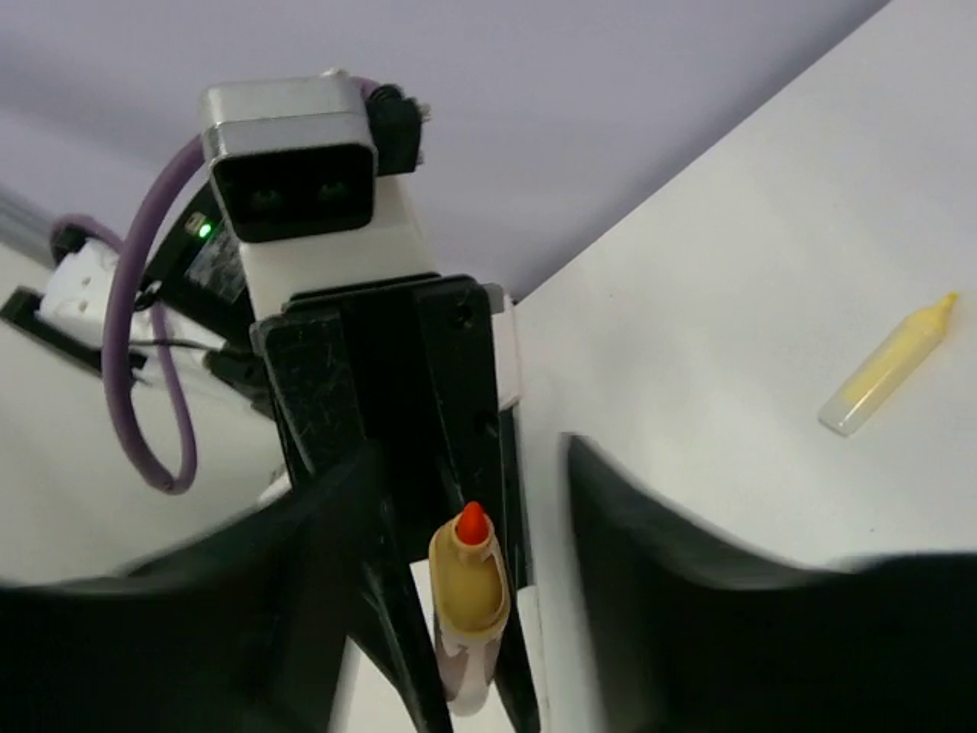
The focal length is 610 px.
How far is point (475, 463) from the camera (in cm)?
17.7
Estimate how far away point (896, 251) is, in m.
0.394
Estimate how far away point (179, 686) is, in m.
0.057
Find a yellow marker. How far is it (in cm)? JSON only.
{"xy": [893, 364], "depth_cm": 34.8}
